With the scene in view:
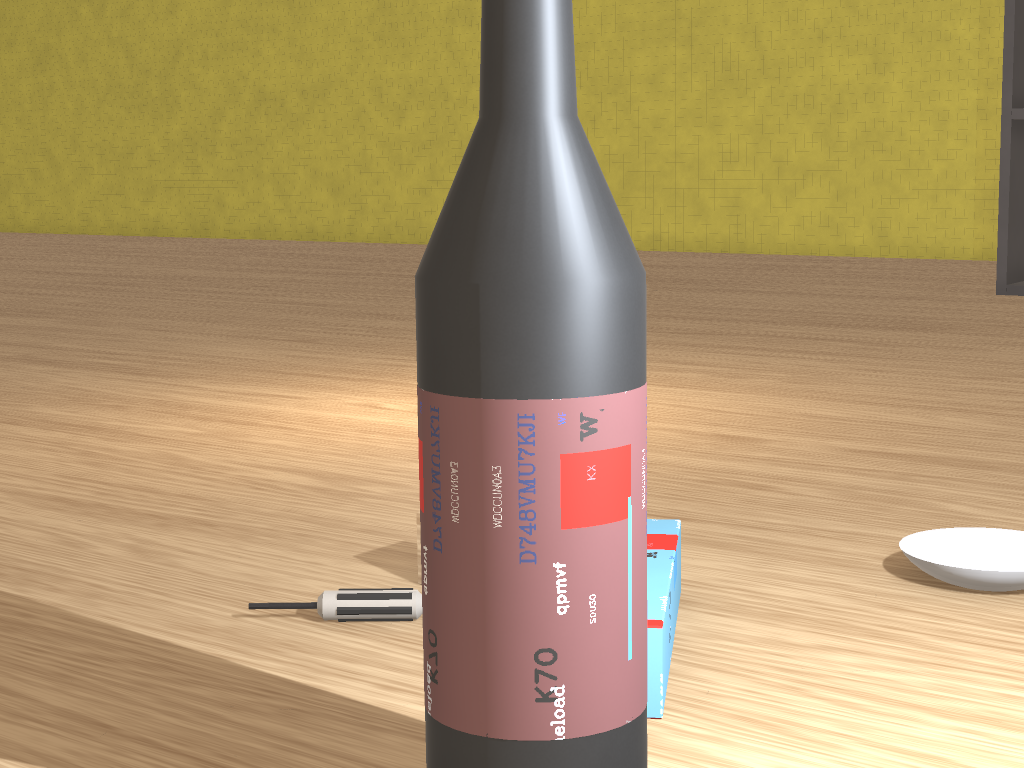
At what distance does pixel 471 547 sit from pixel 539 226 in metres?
0.10

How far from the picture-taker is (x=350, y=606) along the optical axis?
76.3cm

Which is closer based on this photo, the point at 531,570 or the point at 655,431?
the point at 531,570

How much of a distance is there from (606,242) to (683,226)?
304.1cm

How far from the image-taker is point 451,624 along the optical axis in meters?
0.51

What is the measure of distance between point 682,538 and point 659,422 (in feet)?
1.31

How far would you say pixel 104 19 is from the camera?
14.877 ft

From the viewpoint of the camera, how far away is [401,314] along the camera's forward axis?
7.334 feet

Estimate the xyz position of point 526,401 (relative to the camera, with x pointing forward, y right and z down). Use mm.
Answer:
(487, 4, 5)

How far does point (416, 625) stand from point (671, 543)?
129mm

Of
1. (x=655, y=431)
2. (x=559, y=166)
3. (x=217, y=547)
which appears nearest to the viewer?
(x=559, y=166)

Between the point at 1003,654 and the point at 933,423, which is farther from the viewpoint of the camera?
the point at 933,423

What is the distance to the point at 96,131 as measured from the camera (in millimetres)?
4616

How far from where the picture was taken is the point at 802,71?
328.6 centimetres

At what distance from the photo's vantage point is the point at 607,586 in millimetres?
503

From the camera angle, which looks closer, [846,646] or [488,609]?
[488,609]

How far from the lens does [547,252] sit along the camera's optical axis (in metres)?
0.48

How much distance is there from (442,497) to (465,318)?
59mm

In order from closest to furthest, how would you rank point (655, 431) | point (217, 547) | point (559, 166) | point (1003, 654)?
point (559, 166), point (1003, 654), point (217, 547), point (655, 431)

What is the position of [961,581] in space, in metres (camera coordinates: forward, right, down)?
(0.796, 0.227, 0.100)

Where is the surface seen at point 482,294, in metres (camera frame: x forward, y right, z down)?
(0.485, -0.009, -0.028)

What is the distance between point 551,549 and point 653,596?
0.604 feet

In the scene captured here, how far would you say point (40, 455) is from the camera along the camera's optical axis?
3.980ft
